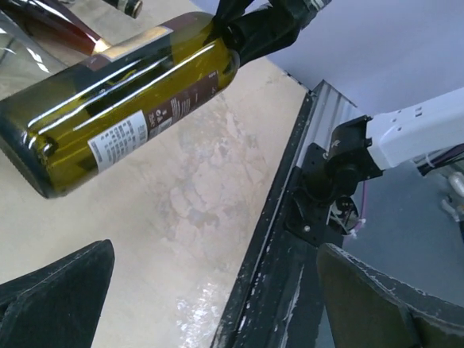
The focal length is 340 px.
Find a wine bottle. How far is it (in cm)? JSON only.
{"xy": [67, 126], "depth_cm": 21.9}
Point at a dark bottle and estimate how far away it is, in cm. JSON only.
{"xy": [43, 16], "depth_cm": 42.4}
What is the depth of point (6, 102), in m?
0.21
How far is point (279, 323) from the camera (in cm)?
45.2
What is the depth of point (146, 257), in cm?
41.2
